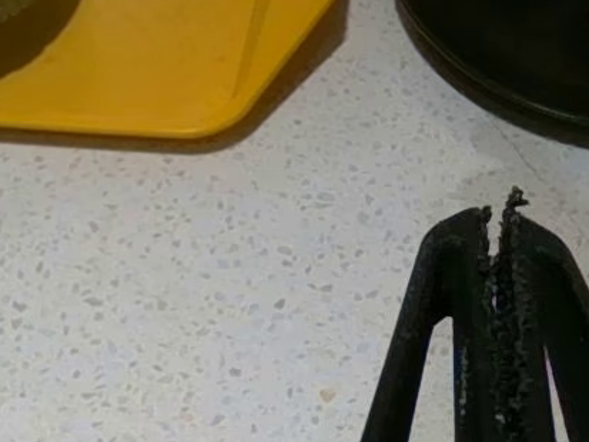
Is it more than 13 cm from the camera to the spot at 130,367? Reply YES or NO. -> YES.
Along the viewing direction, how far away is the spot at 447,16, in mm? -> 388 mm.
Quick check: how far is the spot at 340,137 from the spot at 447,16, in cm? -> 7.3 cm.
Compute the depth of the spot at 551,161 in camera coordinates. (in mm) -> 357 mm.
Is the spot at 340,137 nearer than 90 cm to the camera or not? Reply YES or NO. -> YES.
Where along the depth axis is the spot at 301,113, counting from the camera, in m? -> 0.376 m.
